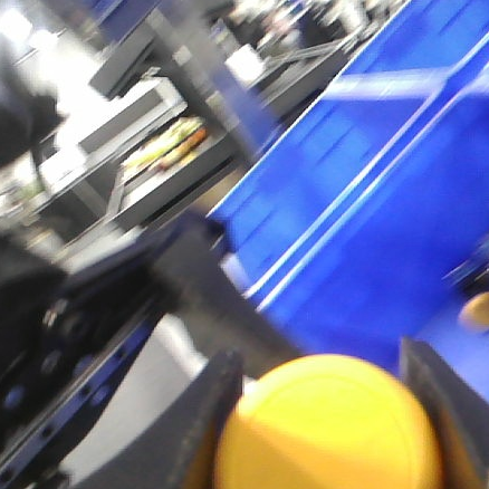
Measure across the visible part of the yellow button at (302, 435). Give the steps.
Actual span ≈ 3.4 cm
Edge pixels: (222, 435), (434, 435)
Span in the image = 434 − 222 = 212 px
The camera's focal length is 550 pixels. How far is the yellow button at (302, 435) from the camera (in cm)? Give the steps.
Distance from the camera = focal length × actual span ÷ span in the image = 550 × 3.4 ÷ 212 = 8.8 cm
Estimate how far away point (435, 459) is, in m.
0.08
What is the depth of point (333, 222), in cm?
55.7
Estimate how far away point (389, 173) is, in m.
0.56
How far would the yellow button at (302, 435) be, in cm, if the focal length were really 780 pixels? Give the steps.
Distance from the camera = focal length × actual span ÷ span in the image = 780 × 3.4 ÷ 212 = 12.5 cm
